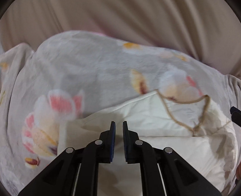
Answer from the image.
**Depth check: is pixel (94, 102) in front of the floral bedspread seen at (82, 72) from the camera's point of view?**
Yep.

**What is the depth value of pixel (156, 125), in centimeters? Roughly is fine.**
~16 centimeters.

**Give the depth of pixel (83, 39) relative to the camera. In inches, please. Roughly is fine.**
~10 inches.

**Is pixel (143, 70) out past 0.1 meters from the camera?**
Yep.

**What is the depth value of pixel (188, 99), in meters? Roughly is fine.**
~0.21 meters.

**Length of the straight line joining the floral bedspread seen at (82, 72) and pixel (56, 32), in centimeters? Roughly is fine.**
~26 centimeters.

